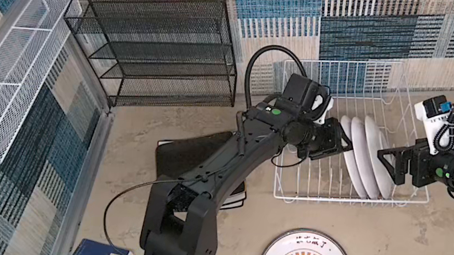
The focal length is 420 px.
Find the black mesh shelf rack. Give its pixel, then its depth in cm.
(148, 43), 111.2 cm
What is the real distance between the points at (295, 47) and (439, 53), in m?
0.405
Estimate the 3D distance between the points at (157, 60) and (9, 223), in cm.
53.4
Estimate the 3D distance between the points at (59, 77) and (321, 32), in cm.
67.2
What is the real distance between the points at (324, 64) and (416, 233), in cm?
51.5
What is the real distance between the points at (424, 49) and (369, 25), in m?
0.180
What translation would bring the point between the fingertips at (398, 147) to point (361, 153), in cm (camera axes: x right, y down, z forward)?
-5.3, 1.6, 10.2
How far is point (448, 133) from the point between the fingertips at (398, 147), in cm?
12.7
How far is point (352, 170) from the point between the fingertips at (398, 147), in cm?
12.9
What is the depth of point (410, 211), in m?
0.982
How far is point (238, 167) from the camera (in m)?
0.610
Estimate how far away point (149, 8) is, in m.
1.041
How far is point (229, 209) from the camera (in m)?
0.986
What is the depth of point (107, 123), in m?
1.203
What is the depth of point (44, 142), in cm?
97.2
